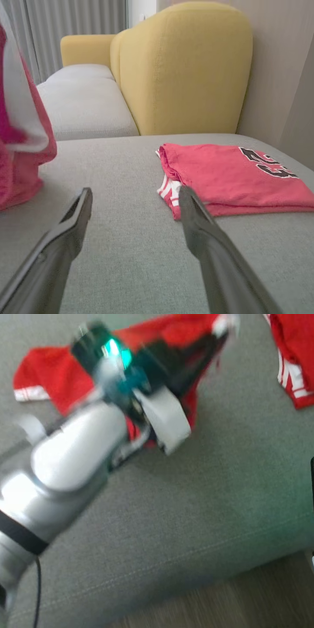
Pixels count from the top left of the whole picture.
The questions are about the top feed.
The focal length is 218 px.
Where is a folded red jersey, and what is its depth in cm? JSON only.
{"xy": [236, 179], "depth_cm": 32.5}
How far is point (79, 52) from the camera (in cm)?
273.1
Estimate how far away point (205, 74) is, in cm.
61.9
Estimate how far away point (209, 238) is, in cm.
7.8
